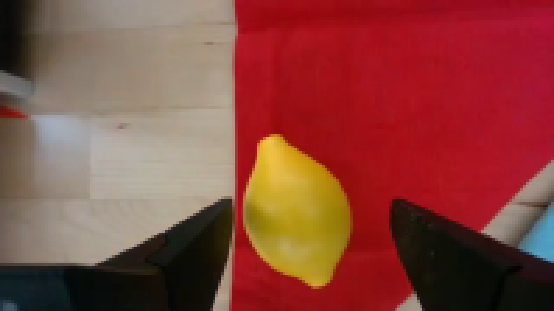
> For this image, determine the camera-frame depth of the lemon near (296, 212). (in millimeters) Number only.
101
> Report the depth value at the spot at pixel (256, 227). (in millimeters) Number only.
105
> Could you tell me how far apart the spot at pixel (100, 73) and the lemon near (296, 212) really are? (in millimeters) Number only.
118
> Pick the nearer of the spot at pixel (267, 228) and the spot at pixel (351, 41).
spot at pixel (267, 228)
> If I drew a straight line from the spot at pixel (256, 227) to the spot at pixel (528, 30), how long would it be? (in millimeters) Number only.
146
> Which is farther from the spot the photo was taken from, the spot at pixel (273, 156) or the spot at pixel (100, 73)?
spot at pixel (100, 73)
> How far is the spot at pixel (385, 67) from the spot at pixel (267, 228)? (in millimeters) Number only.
89
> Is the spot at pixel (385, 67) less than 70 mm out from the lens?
No
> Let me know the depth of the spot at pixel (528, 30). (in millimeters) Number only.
123
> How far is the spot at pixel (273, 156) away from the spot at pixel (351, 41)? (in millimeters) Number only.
69
